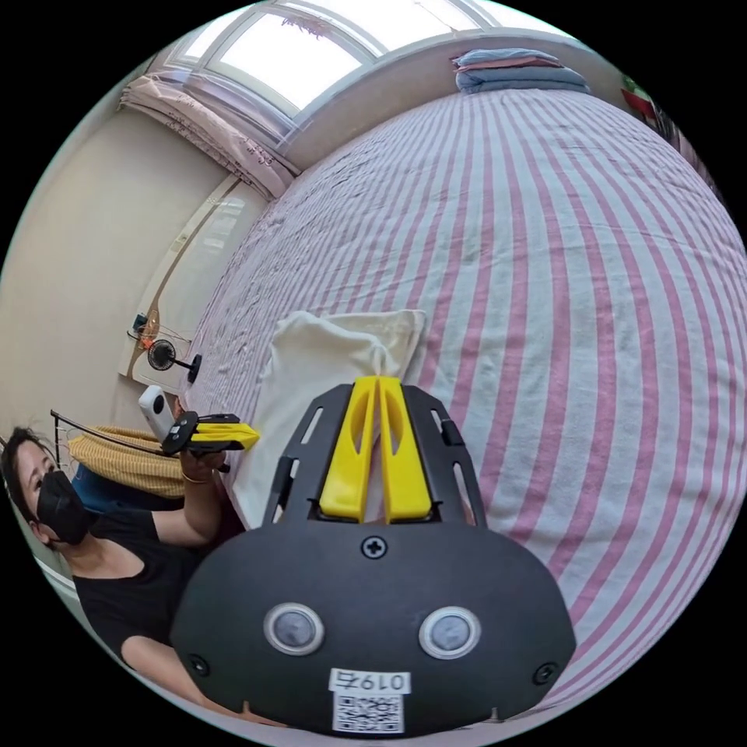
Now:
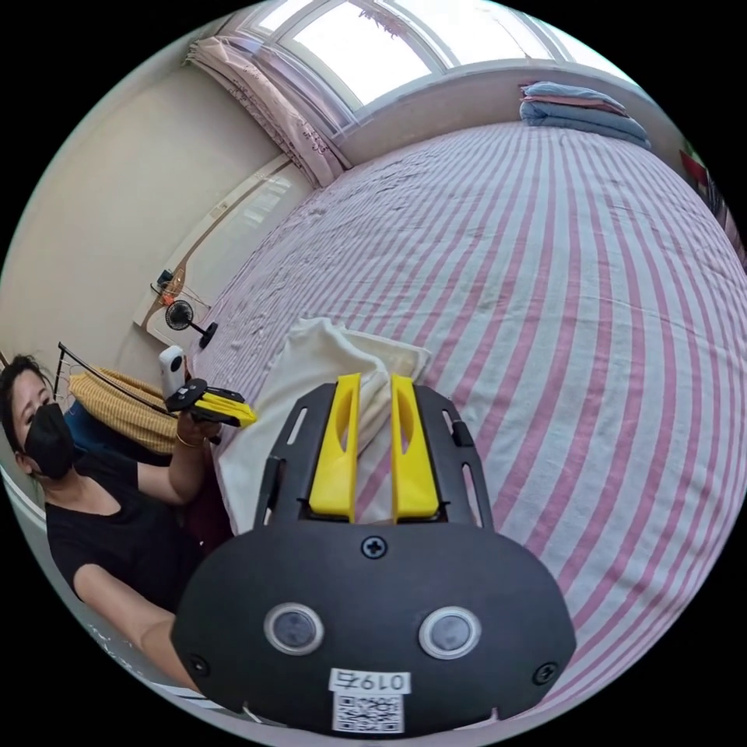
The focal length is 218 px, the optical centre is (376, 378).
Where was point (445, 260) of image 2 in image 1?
[417, 227]
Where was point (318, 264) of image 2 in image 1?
[289, 268]
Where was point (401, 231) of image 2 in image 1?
[365, 214]
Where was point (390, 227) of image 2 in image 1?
[353, 213]
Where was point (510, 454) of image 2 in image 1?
[540, 392]
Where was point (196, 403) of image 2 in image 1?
[192, 438]
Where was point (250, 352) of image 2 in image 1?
[239, 370]
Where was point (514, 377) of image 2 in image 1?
[520, 314]
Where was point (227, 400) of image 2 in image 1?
[222, 425]
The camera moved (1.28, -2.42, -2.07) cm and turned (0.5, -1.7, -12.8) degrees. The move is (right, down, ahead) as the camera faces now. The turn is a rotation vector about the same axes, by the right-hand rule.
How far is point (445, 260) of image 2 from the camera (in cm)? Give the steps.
In image 1: (417, 227)
Lens distortion: too large to triangulate
Depth by eye ≈ 31.7 cm
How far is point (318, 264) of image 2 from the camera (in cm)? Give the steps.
In image 1: (289, 268)
Lens distortion: too large to triangulate
Depth by eye ≈ 62.5 cm
